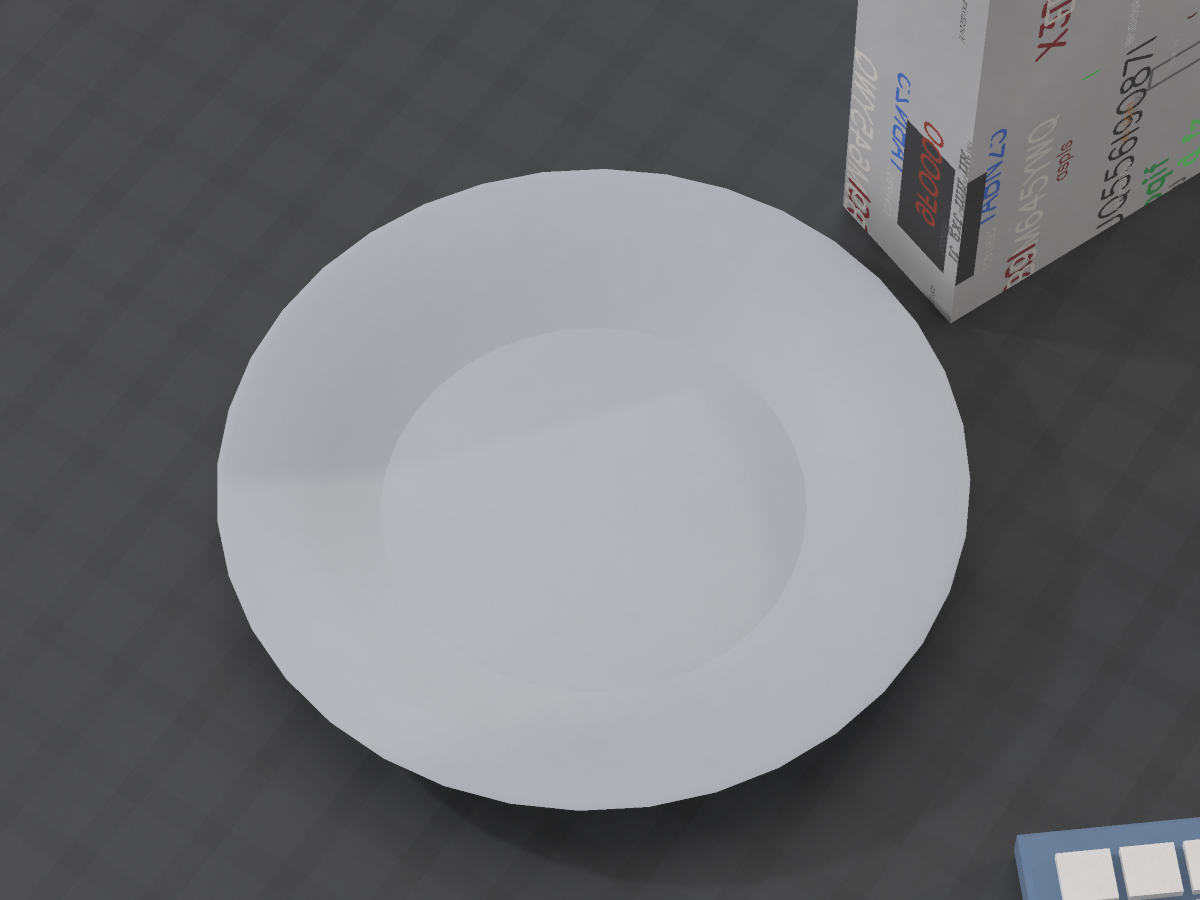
Estimate the camera's range to the plate near (593, 489). No need to be exact.
=> 45 inches
Estimate the camera's range to the spot at pixel (999, 44). No need to be exact.
=> 42 inches
Estimate the camera's range to the spot at pixel (346, 282). No need to be exact.
=> 46 inches
Estimate the camera's range to the spot at pixel (855, 377). No need to be exact.
=> 45 inches
Estimate the camera's range to the spot at pixel (333, 535). No need to be exact.
=> 44 inches
Estimate the camera's range to the spot at pixel (1172, 490). No need to be exact.
=> 45 inches
